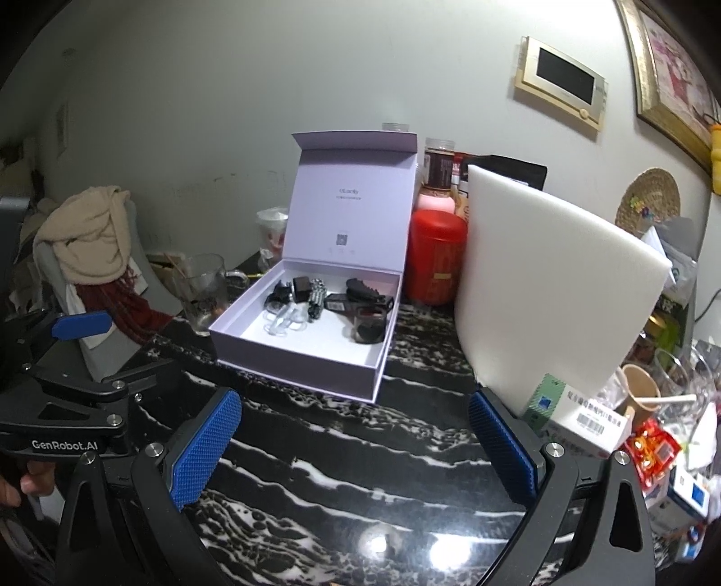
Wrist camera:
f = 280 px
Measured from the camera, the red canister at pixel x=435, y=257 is 429 mm away.
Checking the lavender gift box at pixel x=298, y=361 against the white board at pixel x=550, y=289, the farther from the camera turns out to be the lavender gift box.
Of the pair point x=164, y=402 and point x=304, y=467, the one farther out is point x=164, y=402.
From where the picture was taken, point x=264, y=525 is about 184 mm away.
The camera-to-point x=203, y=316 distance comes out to 373 mm.
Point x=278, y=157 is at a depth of 637 mm.
